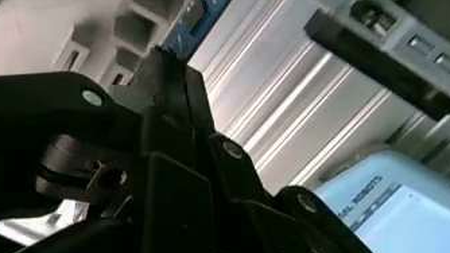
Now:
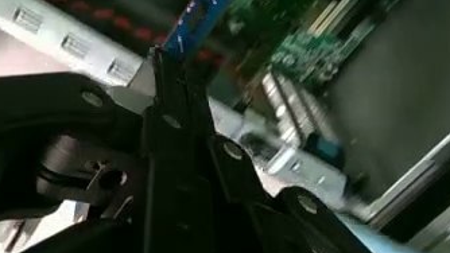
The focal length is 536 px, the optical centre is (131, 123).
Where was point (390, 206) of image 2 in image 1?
out of view
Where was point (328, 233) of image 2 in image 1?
on the gripper
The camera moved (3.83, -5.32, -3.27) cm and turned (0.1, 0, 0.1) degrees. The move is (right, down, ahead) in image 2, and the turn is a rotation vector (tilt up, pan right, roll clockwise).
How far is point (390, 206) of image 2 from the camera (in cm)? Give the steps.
Match in image 1: out of view, so can't triangulate
Depth ≈ 26.4 cm
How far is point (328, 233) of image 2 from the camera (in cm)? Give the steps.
Match in image 1: it moves with the camera, so can't triangulate
Depth ≈ 11.4 cm
